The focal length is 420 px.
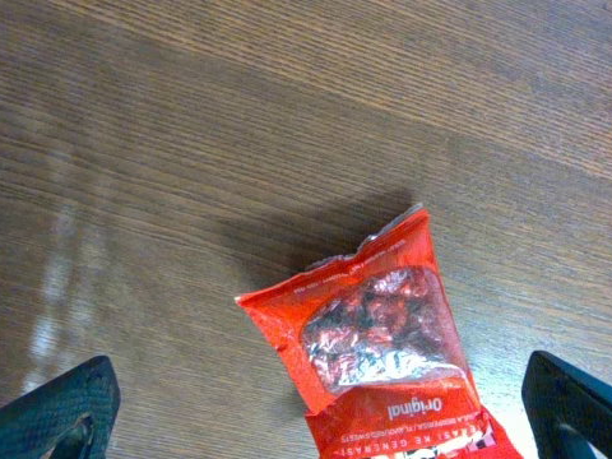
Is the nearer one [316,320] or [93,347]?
[316,320]

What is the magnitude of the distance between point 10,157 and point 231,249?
5.03 inches

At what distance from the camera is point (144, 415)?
0.834 feet

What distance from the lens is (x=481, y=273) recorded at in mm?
246

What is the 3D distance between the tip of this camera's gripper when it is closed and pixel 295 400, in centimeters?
17.7

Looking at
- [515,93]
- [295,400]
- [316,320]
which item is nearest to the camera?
[316,320]

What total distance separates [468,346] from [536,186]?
0.105m

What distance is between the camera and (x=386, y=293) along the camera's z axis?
214 mm

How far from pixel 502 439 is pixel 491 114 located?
0.187 m

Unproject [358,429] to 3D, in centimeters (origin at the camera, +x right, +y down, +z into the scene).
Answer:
(3.0, 11.1, 22.9)

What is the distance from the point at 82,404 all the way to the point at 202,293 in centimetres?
16.1

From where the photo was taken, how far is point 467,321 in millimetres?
251

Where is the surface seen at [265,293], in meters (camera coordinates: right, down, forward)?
(-0.020, 0.033, 0.215)

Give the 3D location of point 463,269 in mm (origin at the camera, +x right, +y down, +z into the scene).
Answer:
(95, 24, 246)

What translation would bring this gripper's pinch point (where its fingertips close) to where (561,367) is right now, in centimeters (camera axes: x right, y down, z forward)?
(4.8, -0.6, -1.5)

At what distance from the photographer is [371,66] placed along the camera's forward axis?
0.226m

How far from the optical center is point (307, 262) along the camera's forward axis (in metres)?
0.242

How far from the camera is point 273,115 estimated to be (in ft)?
0.752

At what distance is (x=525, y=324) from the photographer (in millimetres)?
252

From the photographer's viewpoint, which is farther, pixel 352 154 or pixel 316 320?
pixel 352 154

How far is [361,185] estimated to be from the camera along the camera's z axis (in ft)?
0.776

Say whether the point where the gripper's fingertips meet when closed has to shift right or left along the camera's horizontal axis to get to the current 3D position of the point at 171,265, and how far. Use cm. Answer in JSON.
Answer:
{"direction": "left", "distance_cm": 8.0}

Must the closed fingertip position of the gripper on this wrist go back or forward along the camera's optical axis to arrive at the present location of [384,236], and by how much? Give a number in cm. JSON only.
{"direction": "forward", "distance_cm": 12.7}

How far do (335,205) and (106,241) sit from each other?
0.131 m

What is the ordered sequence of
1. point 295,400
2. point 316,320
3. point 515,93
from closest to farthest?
point 316,320 < point 515,93 < point 295,400

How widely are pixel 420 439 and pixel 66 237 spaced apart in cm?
22.6

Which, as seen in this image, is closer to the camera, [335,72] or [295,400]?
[335,72]
